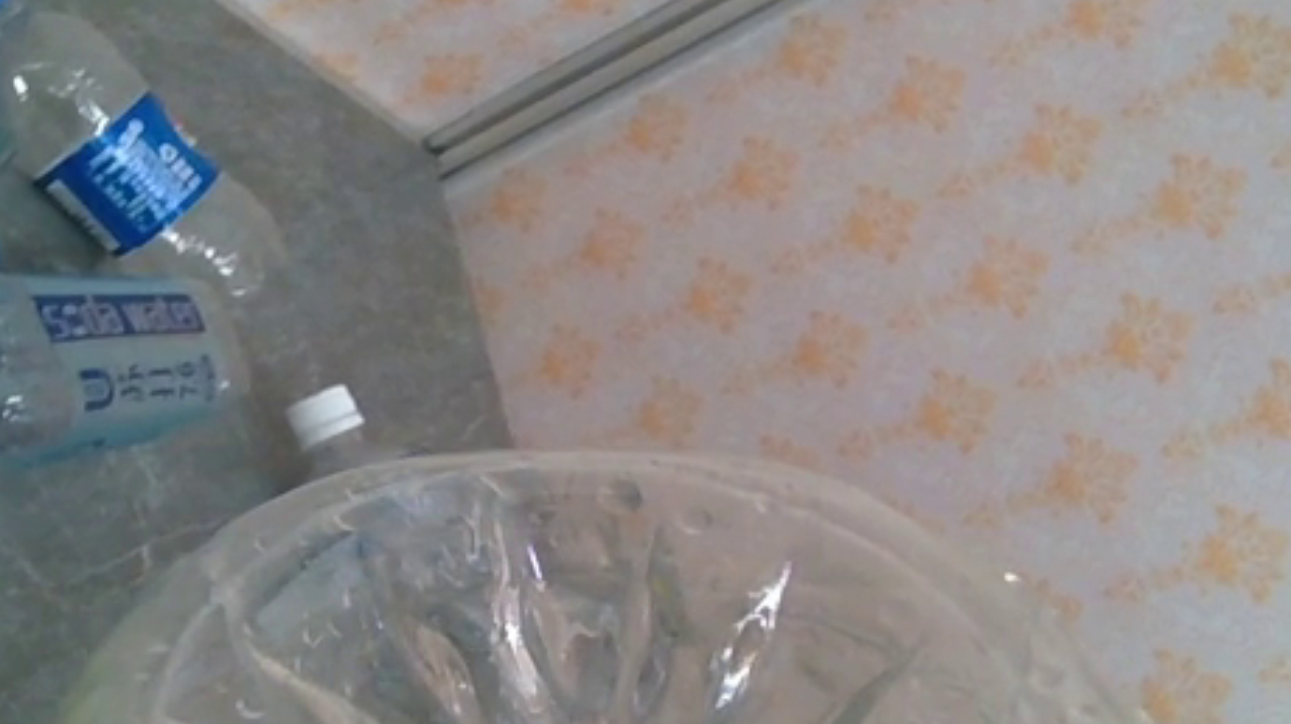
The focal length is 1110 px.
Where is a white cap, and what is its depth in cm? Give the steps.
Position in the image: (326, 413)
Edge pixels: (292, 431), (356, 402)
Span in pixels = sqrt((356 - 292)^2 + (431 - 402)^2) = 70 px
Physical span: about 3.2 cm
Depth = focal length * physical span / span in pixels = 1110 * 3.2 / 70 = 50.7 cm
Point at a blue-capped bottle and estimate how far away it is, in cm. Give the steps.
Position in the image: (102, 144)
Edge pixels: (42, 190), (149, 91)
Span in pixels = sqrt((149 - 42)^2 + (190 - 91)^2) = 146 px
Physical span: about 5.7 cm
Depth = focal length * physical span / span in pixels = 1110 * 5.7 / 146 = 43.3 cm
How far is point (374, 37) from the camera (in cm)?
75.9
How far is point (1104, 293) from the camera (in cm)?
69.7
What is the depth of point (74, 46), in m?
0.42
